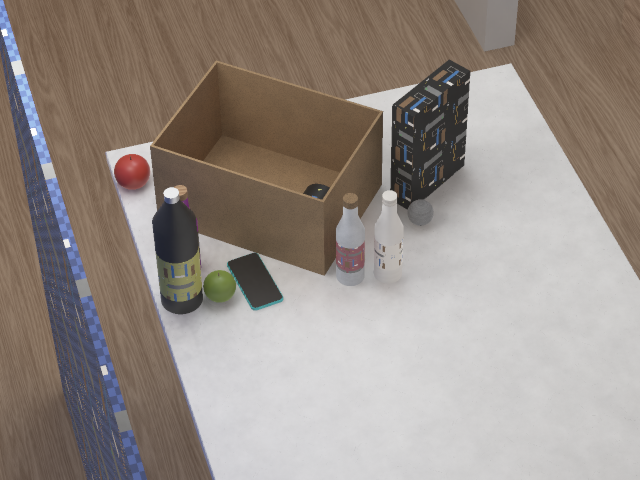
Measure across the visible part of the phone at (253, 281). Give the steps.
Actual span ≈ 7.2 cm
Opposite edges: (240, 289), (269, 273)
Span in pixels = √((269 - 240)² + (289 - 273)²) = 33 px
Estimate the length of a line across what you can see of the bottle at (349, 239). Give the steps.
Actual span ≈ 5.7 cm
Opposite edges: (336, 239), (364, 239)
Span in pixels = 364 - 336 = 28 px
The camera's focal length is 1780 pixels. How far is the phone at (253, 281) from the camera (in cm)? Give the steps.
Depth = focal length × actual span / span in pixels = 1780 × 7.2 / 33 = 388.4 cm
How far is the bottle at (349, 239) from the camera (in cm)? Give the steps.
Depth = focal length × actual span / span in pixels = 1780 × 5.7 / 28 = 362.4 cm
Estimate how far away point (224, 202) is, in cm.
373.2
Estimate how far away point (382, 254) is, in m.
3.68
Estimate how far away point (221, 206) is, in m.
3.75
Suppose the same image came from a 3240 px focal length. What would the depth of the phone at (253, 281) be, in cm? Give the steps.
Depth = focal length × actual span / span in pixels = 3240 × 7.2 / 33 = 706.9 cm
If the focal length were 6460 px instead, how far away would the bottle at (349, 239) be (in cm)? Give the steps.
Depth = focal length × actual span / span in pixels = 6460 × 5.7 / 28 = 1315.1 cm
